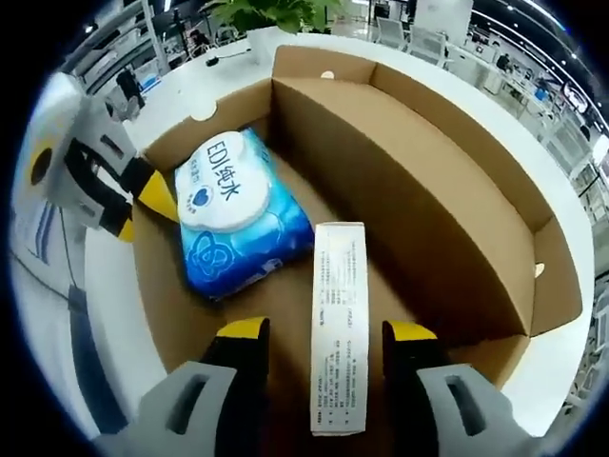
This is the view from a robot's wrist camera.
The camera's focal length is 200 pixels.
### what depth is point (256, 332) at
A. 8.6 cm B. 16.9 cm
A

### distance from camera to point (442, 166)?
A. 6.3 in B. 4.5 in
B

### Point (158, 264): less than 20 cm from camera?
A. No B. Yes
B

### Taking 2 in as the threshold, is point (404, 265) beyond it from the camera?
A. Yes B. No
A

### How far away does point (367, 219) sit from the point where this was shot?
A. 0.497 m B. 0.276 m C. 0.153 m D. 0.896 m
C

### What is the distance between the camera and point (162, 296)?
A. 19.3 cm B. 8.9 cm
B

